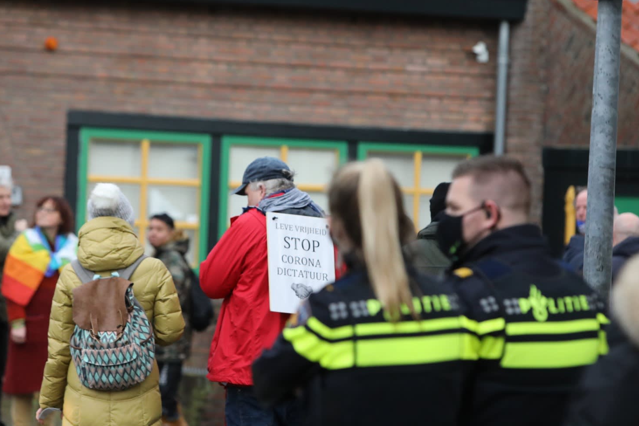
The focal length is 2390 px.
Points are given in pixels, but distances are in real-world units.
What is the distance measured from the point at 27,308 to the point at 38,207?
758mm

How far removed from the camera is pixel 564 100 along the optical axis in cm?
2491

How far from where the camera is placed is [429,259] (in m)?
11.2

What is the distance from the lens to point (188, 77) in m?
23.6

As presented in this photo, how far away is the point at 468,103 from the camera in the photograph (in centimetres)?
2489

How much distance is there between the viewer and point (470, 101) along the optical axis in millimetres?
24887

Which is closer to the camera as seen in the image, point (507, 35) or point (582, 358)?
point (582, 358)

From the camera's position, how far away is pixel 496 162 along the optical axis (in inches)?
281

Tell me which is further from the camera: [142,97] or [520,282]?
[142,97]

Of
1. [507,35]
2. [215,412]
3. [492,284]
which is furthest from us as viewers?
[507,35]

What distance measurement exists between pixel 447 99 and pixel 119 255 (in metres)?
14.1

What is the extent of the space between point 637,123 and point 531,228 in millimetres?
16646

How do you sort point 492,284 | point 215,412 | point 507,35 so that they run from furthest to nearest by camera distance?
1. point 507,35
2. point 215,412
3. point 492,284

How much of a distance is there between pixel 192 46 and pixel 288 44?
1.02 meters

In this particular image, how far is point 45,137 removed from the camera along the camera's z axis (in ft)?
75.8

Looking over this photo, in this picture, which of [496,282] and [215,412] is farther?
[215,412]

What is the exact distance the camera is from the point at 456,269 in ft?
23.7

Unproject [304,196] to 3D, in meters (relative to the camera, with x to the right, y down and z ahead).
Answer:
(-0.07, -0.08, 11.99)

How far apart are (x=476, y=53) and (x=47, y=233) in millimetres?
8187

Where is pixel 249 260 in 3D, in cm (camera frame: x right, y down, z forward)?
(-34, 23, 1167)

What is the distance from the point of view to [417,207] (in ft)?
82.0

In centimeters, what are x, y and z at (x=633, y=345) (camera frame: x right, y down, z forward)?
(63, 27, 480)

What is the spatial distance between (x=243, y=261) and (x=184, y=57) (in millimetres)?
12099
